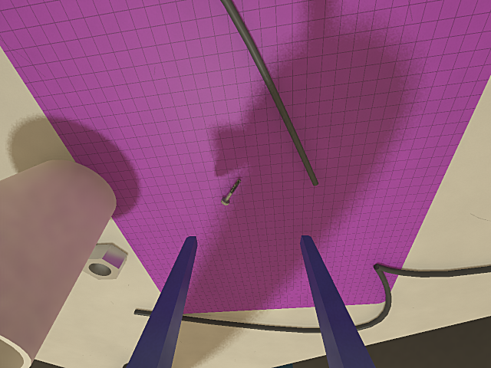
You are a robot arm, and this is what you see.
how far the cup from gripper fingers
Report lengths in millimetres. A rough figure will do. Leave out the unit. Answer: 104
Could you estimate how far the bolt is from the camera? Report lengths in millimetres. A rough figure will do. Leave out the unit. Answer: 165
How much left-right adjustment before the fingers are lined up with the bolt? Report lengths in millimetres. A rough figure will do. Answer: left by 13
